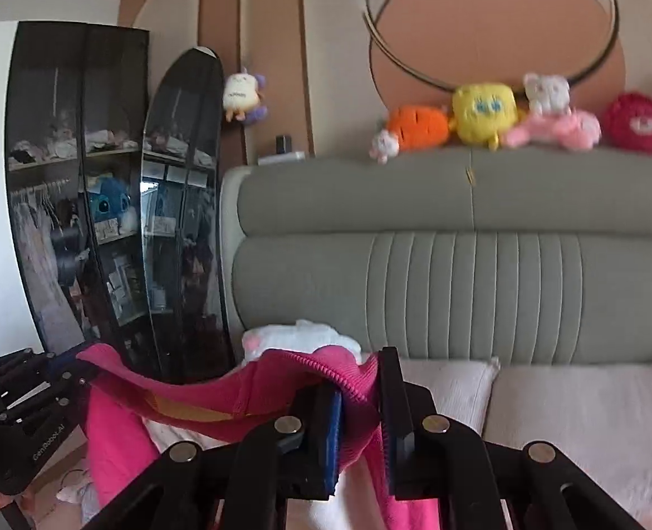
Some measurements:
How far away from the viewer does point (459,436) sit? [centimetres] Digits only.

7.3

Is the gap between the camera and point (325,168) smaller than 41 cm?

no

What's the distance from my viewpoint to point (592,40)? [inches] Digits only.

22.5

